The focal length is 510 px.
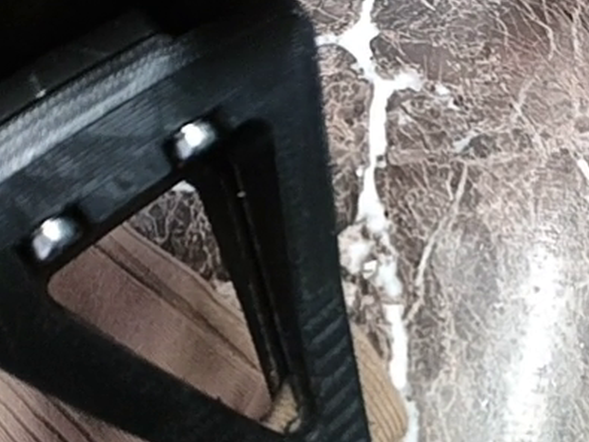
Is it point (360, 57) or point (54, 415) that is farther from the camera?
point (360, 57)

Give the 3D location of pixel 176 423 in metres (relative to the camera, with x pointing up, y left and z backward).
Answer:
(-0.027, 0.016, -0.065)

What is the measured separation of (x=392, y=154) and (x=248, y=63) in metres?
0.103

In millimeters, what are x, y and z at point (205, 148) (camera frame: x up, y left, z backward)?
(9, 11, -63)

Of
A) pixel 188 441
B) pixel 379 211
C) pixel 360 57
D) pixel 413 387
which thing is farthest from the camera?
pixel 360 57

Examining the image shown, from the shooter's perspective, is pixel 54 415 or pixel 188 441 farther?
pixel 54 415

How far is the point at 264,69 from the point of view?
0.066m

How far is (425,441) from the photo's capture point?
0.124m

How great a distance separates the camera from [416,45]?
0.588 ft

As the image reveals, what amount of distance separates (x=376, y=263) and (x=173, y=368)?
6.5 cm

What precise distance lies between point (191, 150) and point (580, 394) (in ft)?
0.408

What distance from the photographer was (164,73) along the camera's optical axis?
2.30 inches

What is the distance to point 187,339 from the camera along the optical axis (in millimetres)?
138

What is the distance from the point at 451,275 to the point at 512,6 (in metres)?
0.120

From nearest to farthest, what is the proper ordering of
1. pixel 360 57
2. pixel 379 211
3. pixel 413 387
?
pixel 413 387 → pixel 379 211 → pixel 360 57

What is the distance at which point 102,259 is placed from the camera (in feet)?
0.501

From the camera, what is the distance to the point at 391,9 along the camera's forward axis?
0.189 meters

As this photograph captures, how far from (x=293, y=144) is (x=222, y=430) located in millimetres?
42

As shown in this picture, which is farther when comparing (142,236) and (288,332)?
(142,236)

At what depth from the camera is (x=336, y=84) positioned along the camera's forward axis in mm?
175

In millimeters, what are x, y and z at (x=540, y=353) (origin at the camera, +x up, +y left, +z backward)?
(-36, -69, -129)

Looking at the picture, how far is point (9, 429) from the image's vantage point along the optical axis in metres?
0.133

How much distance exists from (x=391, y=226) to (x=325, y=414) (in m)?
0.082
